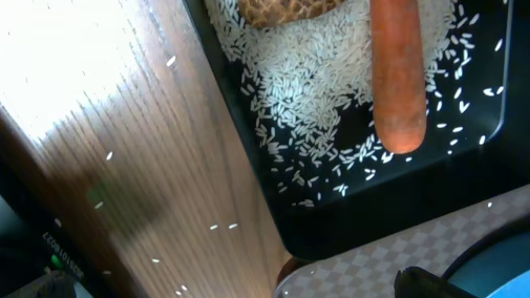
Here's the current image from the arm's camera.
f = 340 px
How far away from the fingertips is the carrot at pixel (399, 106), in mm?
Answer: 148
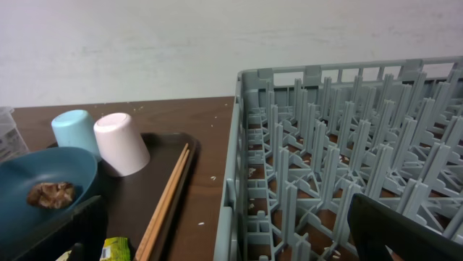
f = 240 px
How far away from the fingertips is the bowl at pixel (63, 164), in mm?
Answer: 379
